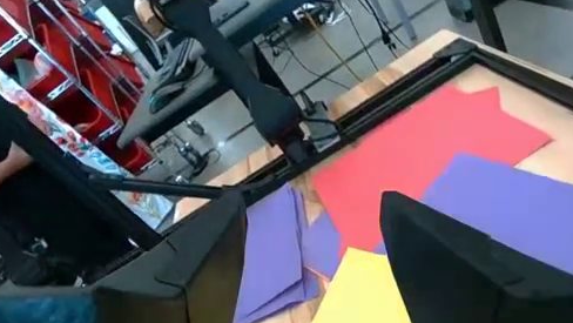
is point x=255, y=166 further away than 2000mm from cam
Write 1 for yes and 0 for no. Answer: 0
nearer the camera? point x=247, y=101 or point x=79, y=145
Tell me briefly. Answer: The closer one is point x=247, y=101.
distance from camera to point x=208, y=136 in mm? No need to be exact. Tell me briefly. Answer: Point x=208, y=136 sits about 3176mm away.
